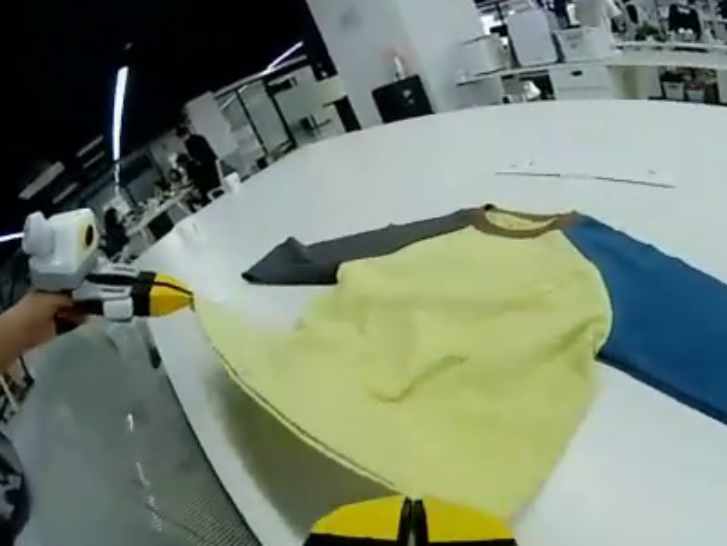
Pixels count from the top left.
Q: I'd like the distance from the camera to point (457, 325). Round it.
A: 31 cm
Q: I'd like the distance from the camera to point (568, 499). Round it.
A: 16 cm
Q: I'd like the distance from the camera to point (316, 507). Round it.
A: 23 cm
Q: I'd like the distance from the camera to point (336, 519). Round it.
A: 8 cm
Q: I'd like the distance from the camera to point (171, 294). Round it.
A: 35 cm
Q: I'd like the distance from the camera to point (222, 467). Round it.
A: 30 cm
